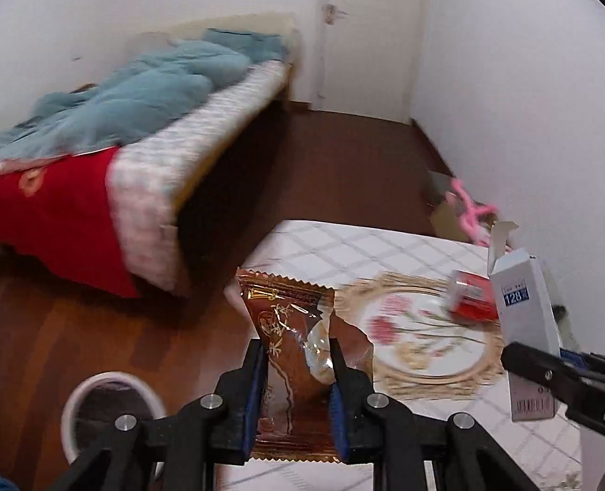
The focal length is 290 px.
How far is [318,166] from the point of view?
1.596 metres

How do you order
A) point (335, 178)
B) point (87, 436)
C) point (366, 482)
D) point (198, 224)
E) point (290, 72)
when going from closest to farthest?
point (366, 482), point (87, 436), point (198, 224), point (335, 178), point (290, 72)

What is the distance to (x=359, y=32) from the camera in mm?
1856

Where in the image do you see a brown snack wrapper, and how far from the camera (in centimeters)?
[290, 352], 9.6 centimeters

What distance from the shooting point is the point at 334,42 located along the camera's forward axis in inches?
76.42

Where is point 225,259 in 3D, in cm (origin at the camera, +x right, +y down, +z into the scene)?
(-28.8, 5.1, 103.8)

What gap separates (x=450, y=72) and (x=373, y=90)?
0.833m

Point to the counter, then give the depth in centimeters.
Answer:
(383, 249), 49.8 centimeters

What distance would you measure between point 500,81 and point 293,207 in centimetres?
123.1

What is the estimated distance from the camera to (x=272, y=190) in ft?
4.549

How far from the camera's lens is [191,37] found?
183.2cm

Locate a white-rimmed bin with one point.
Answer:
(111,414)

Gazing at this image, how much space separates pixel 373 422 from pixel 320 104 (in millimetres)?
2657

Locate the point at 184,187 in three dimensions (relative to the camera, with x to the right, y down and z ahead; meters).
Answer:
(-0.295, -0.152, 0.669)

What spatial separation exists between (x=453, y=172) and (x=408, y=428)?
1800mm

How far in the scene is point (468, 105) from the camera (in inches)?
51.87

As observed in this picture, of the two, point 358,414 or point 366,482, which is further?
point 366,482

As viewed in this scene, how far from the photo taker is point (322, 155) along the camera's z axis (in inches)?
66.96

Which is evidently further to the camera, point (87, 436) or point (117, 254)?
point (117, 254)

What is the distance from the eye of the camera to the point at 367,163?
1687 millimetres
